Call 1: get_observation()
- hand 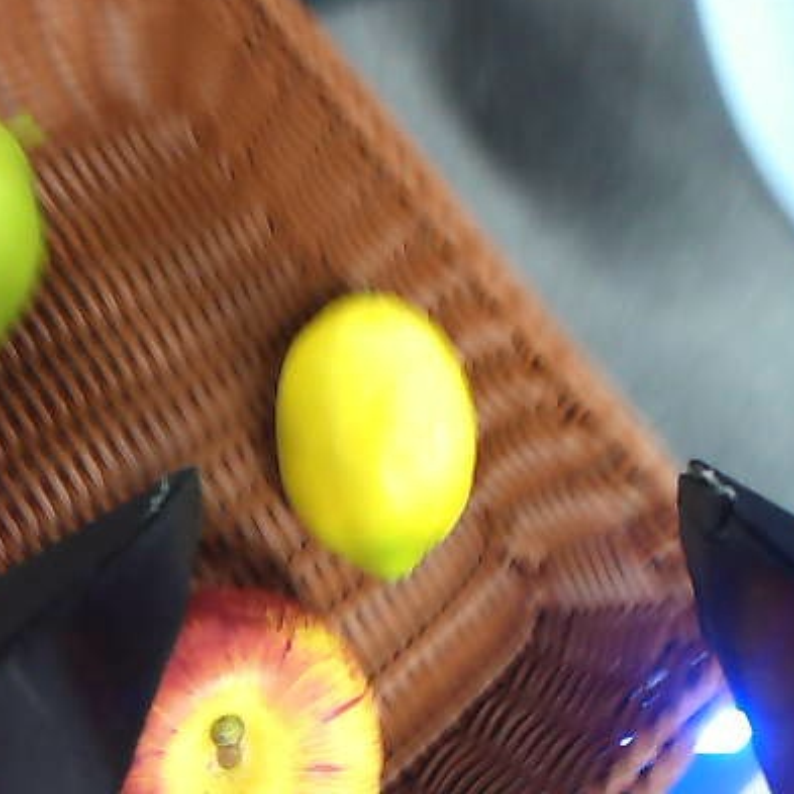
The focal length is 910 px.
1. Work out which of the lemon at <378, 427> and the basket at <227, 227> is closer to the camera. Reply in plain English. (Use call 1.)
the lemon
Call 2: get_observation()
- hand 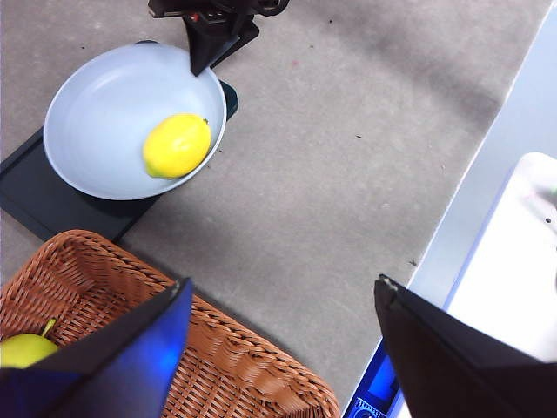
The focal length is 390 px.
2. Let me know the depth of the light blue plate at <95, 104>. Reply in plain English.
18.9 inches, roughly.
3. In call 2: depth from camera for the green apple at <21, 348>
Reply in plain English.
Close to 12.1 inches.
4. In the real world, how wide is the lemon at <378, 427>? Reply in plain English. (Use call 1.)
Looks like 2.2 inches.
